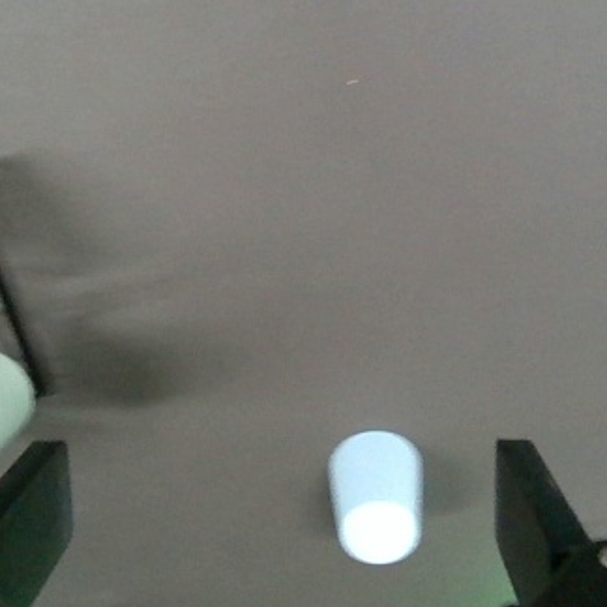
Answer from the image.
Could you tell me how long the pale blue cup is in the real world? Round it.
11 centimeters
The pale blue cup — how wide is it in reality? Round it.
7 centimeters
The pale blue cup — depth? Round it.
54 centimeters
